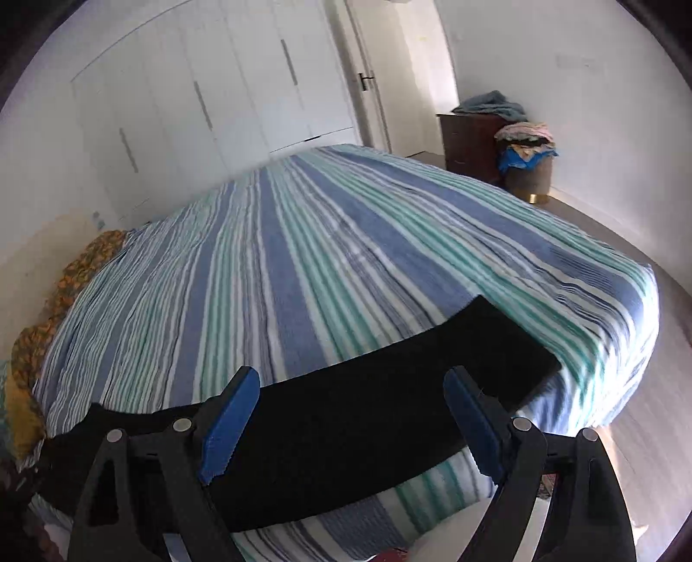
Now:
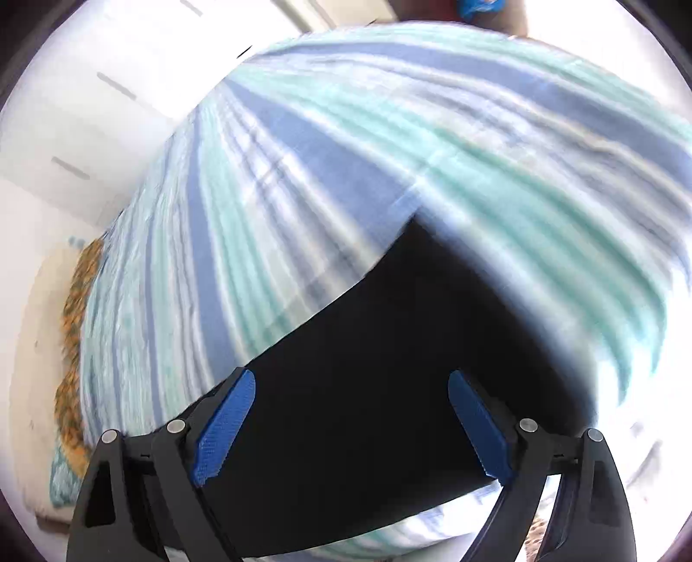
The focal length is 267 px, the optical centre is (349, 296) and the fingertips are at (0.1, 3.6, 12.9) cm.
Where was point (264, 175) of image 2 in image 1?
[357, 254]
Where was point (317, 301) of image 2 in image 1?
[401, 335]
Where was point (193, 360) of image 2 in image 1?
[263, 359]
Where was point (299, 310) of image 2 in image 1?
[387, 339]
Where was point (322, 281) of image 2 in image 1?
[407, 325]
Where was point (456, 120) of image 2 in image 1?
[495, 259]
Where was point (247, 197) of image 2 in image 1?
[340, 263]
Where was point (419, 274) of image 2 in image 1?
[472, 326]
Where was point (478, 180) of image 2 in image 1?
[504, 291]
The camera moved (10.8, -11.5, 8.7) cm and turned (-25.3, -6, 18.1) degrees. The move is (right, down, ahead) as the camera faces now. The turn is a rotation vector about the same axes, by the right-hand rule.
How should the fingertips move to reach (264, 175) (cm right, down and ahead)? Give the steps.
Same point in image 1: (357, 254)
Lens distortion: too large to triangulate
Depth by eye ≈ 29.0 cm
Right of the camera ≈ -10.5 cm
Down from the camera ≈ -14.9 cm
Offset = (right, down, depth) − fingertips = (-10.5, -14.9, 29.0) − (0.1, 3.6, 12.9) = (-10.6, -18.5, 16.1) cm
Between the fingers? no
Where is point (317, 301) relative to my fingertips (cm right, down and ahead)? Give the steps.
Same point in image 1: (401, 335)
Lens distortion: small
Corrected for the turn = (401, 335) rotated by (25.3, 6, -18.1) degrees = (425, 191)
Parallax in y = 191 − 301 = -110 px
Pixels from centre = 191 − 296 = -105 px
Depth = (focal length × move down − pixels from centre × move ahead) / parallax = (267 × (-11.5) − (-105) × 8.7) / (-110) = (-3070.5 − (-913.5)) / (-110) = -2157 / (-110) = 19.6 cm
Right of the camera = (x − centre x) × depth / focal length = (317 − 349) × 19.6 / 267 = -2.3 cm
Down from the camera = (y − centre y) × depth / focal length = (301 − 296) × 19.6 / 267 = 0.4 cm
Offset = (right, down, depth) − fingertips = (-2.3, 0.4, 19.6) − (0.1, 3.6, 12.9) = (-2.4, -3.2, 6.7) cm
Between the fingers? no
